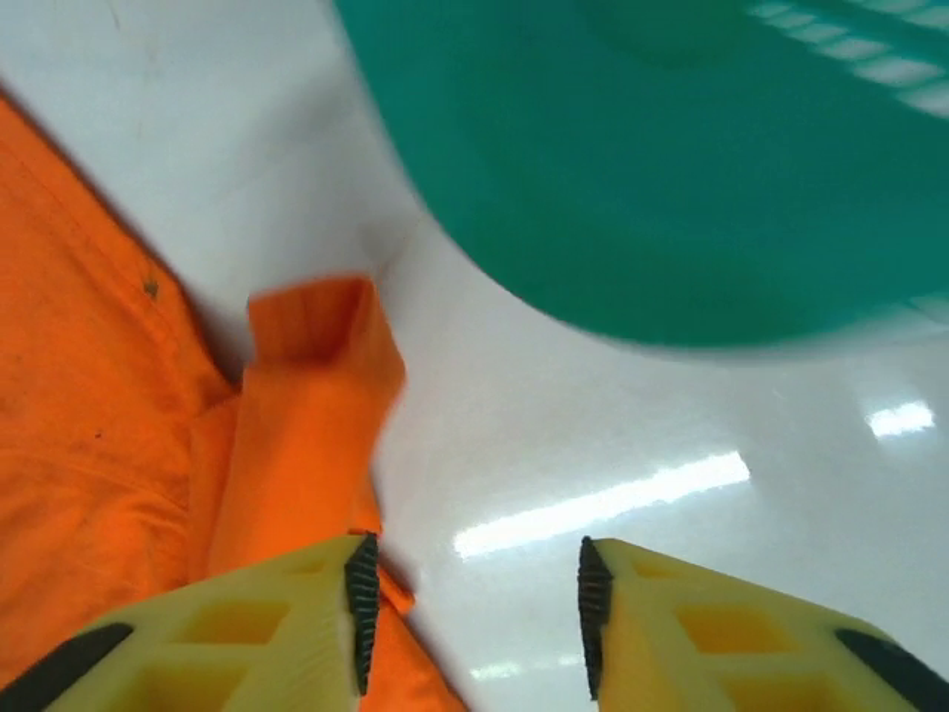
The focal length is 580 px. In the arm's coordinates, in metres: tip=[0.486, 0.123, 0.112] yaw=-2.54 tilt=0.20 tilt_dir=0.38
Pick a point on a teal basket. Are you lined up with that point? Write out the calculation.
Teal basket: at (669, 180)
Going straight down, the gripper lands at: (539, 342)
Offset right in the picture: about 0.031 m
Offset up in the picture: about 0.050 m
Picture right, in the arm's axes = (cos(yaw), sin(yaw)) = (cos(-2.54), sin(-2.54)) = (-0.824, -0.566)
Picture up, in the arm's axes = (-sin(yaw), cos(yaw)) = (0.566, -0.824)
Move = offset right * picture right + offset up * picture up = 0.031 * (-0.824, -0.566) + 0.050 * (0.566, -0.824) = (0.003, -0.059) m
Goal = tip + move = (0.486, 0.123) + (0.003, -0.059) = (0.489, 0.064) m
Length of the move = sqrt(0.003^2 + (-0.059)^2) = 0.059 m
Lined up (within 0.02 m)? 0.059 >= 0.02, so no
